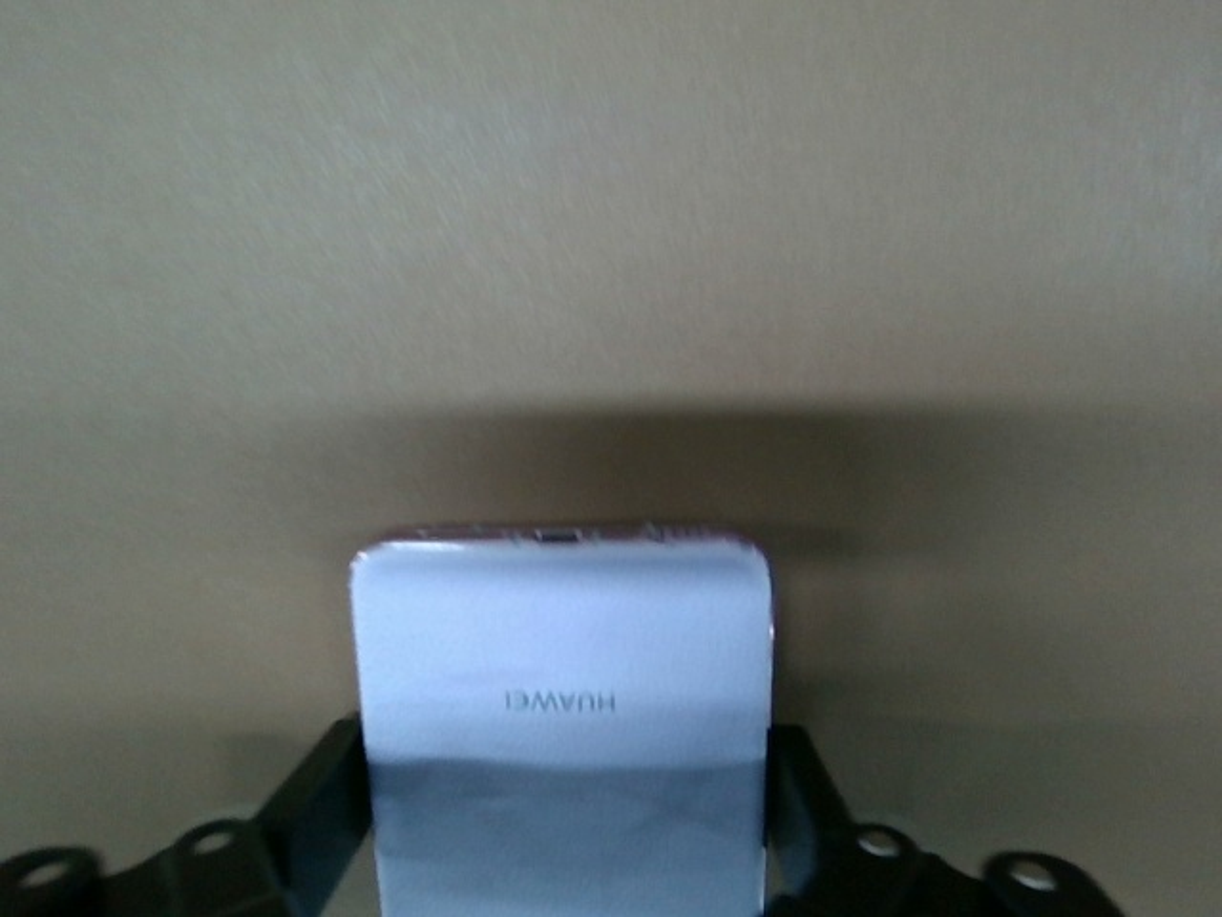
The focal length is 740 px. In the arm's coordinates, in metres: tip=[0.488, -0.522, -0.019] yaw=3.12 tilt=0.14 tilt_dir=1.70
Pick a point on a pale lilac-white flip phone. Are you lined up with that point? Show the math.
Pale lilac-white flip phone: pixel (564, 717)
Where the gripper would land: (570, 746)
Offset right in the picture ≈ 0.001 m
Offset up in the picture ≈ 0.024 m
Picture right, in the arm's axes = (cos(yaw), sin(yaw)) = (cos(3.12), sin(3.12)) = (-1.000, 0.022)
Picture up, in the arm's axes = (-sin(yaw), cos(yaw)) = (-0.022, -1.000)
Move = offset right × picture right + offset up × picture up = 0.001 × (-1.000, 0.022) + 0.024 × (-0.022, -1.000) = (-0.002, -0.024) m
New position = tip + move = (0.488, -0.522) + (-0.002, -0.024) = (0.486, -0.546) m
Distance to move = √((-0.002)² + (-0.024)²) = 0.024 m
Lined up (within 0.02 m)? 0.024 ≥ 0.02, so no
